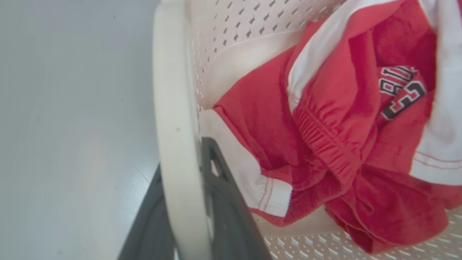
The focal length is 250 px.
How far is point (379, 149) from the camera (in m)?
0.163
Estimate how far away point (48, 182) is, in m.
0.222
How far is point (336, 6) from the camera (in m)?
0.190
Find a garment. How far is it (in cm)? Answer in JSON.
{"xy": [348, 131], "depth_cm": 15.2}
